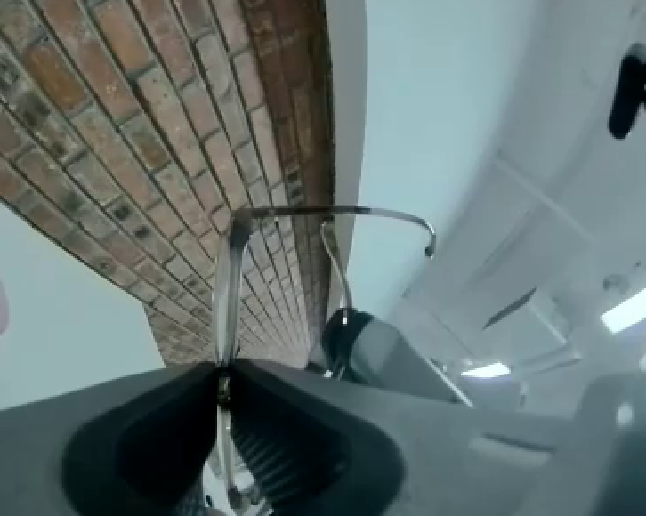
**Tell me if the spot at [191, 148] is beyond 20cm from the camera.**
yes

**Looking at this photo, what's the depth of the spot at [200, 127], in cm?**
43.2

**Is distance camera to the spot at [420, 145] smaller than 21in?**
no

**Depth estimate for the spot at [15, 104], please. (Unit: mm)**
166

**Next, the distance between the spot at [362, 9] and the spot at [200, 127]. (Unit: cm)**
35.3

